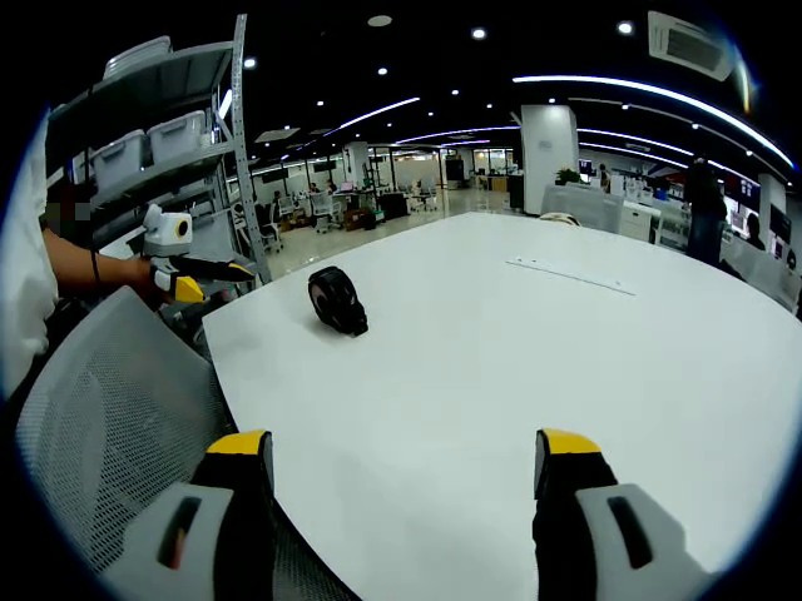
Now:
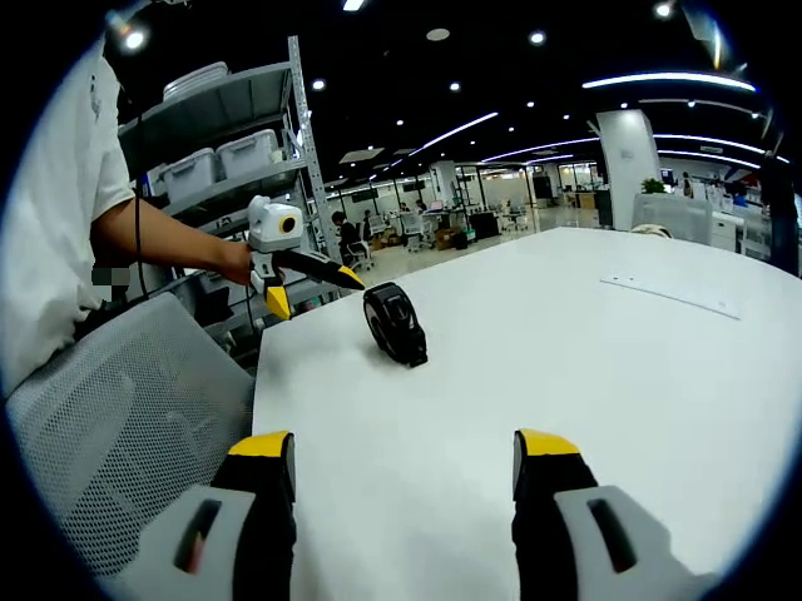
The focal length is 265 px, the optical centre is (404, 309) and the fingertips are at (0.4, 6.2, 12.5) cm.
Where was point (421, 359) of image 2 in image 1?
[363, 329]
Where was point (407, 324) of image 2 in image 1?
[350, 301]
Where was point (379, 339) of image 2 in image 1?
[322, 315]
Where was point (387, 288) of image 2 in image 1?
[331, 271]
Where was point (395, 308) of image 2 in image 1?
[341, 287]
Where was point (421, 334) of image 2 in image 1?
[361, 309]
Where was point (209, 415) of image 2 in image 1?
[169, 400]
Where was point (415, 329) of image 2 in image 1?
[356, 305]
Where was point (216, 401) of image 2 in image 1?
[174, 386]
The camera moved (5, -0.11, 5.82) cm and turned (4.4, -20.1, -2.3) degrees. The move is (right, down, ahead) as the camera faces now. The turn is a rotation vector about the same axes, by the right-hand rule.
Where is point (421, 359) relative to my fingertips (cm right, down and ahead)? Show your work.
Match in image 1: (363, 329)
Lens distortion: small
With the camera's turn undone = (363, 329) rotated by (-4.4, 20.1, 2.3) degrees = (456, 350)
Parallax in x = 456 - 421 = 35 px
Pixels from centre = 456 - 404 = 52 px
Depth = (focal length * move right - pixels from centre * move ahead) / parallax = (265 * 5 - 52 * 5.82) / 35 = (1325 - 302.64) / 35 = 1022.36 / 35 = 29.2 cm
Right of the camera = (x - centre x) * depth / focal length = (421 - 404) * 29.2 / 265 = 1.9 cm
Down from the camera = (y - centre y) * depth / focal length = (359 - 309) * 29.2 / 265 = 5.5 cm
From the fingertips = (right, down, depth) - fingertips = (1.9, 5.5, 29.2) - (0.4, 6.2, 12.5) = (1.5, -0.7, 16.7) cm
Is that point where the fingertips would close? no
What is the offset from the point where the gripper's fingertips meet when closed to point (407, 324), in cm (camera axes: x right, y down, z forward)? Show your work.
Match in image 1: (350, 301)
Lens distortion: small
With the camera's turn undone = (350, 301) rotated by (-4.4, 20.1, 2.3) degrees = (444, 321)
Parallax in x = 444 - 407 = 37 px
Pixels from centre = 444 - 404 = 40 px
Depth = (focal length * move right - pixels from centre * move ahead) / parallax = (265 * 5 - 40 * 5.82) / 37 = (1325 - 232.8) / 37 = 1092.2 / 37 = 29.5 cm
Right of the camera = (x - centre x) * depth / focal length = (407 - 404) * 29.5 / 265 = 0.3 cm
Down from the camera = (y - centre y) * depth / focal length = (324 - 309) * 29.5 / 265 = 1.7 cm
From the fingertips = (right, down, depth) - fingertips = (0.3, 1.7, 29.5) - (0.4, 6.2, 12.5) = (-0.1, -4.5, 17.0) cm
Is that point where the fingertips would close? no
